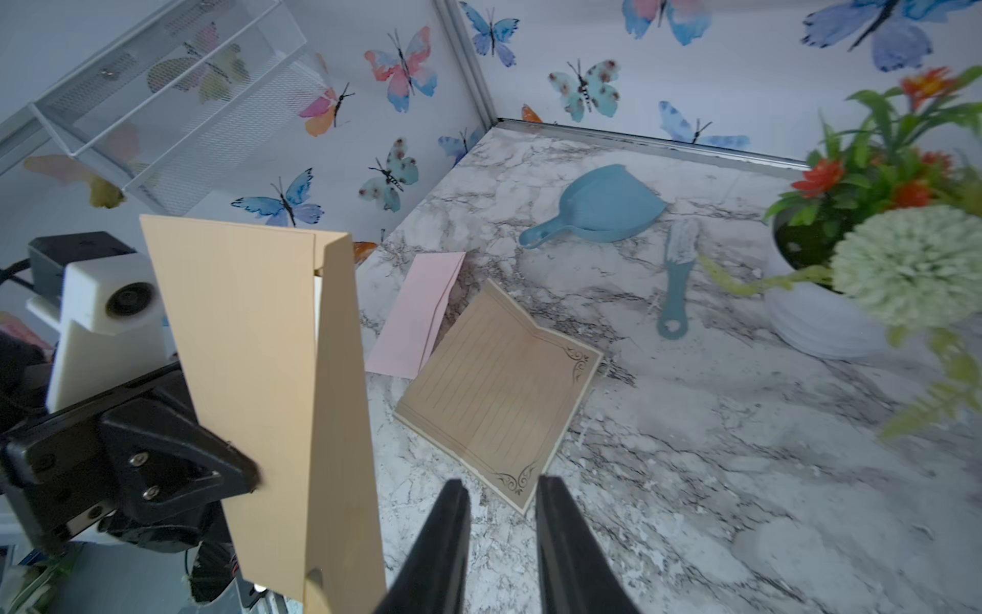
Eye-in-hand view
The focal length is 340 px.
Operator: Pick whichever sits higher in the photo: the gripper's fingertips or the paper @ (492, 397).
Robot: the paper @ (492, 397)
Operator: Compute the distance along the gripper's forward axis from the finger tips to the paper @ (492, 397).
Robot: 27.2 centimetres
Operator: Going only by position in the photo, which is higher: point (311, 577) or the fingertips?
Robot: the fingertips
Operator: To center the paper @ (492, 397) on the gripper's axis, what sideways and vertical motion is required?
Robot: 0.3 centimetres left; 20.0 centimetres down
